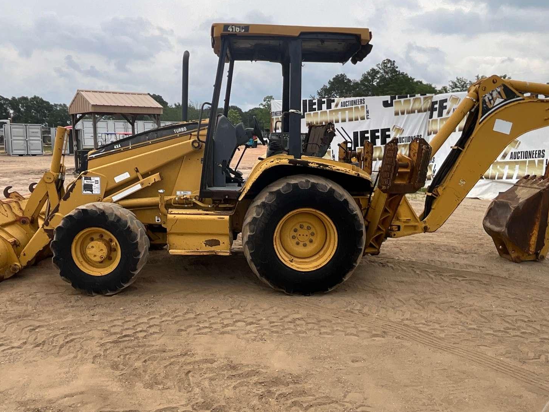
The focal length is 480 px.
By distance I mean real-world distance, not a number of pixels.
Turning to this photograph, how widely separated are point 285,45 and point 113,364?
10.8 ft

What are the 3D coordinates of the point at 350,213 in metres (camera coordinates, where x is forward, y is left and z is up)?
(4.50, -0.72, -0.07)

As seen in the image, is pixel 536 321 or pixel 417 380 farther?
pixel 536 321

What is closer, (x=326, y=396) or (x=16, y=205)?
(x=326, y=396)

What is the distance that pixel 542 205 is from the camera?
5.56 meters

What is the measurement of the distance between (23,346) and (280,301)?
2.17 m

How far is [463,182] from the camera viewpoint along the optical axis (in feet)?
17.2

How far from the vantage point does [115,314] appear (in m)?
4.15

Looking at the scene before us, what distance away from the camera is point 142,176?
5153 millimetres

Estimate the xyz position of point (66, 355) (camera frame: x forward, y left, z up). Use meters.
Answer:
(3.41, 1.50, -1.08)

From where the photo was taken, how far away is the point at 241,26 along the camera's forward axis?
4529 millimetres

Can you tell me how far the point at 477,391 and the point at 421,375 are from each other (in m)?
0.35

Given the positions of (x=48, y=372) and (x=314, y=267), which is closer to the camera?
(x=48, y=372)

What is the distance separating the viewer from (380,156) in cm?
1448

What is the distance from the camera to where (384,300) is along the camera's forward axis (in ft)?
15.0

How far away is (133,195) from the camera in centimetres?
517

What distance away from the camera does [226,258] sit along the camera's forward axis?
19.7ft

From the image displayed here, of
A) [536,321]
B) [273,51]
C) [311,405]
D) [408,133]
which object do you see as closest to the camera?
[311,405]

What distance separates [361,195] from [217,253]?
1.64 metres

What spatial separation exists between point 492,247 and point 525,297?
7.19ft

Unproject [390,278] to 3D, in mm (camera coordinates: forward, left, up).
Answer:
(5245, -1276, -798)

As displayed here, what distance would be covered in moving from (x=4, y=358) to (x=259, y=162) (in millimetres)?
2937

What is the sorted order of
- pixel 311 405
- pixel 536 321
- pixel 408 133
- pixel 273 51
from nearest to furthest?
pixel 311 405 < pixel 536 321 < pixel 273 51 < pixel 408 133
